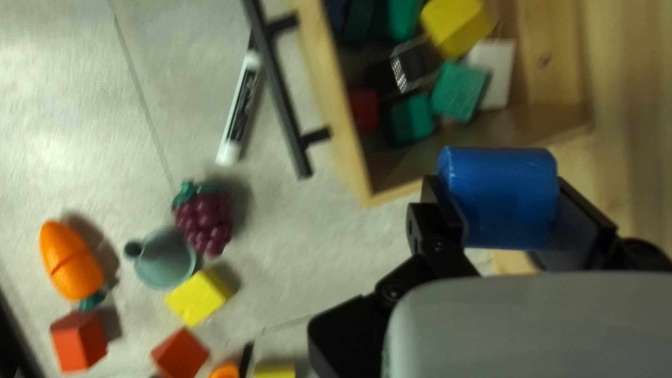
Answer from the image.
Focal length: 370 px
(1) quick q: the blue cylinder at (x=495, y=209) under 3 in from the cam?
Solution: No
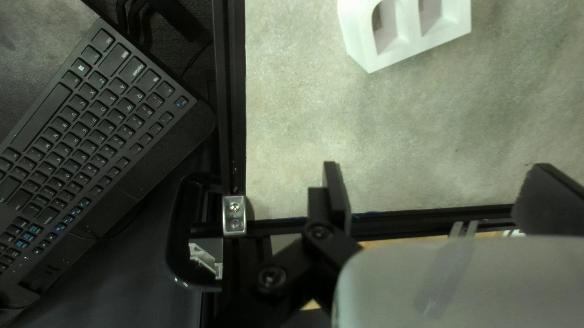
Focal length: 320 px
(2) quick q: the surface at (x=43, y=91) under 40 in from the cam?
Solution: Yes
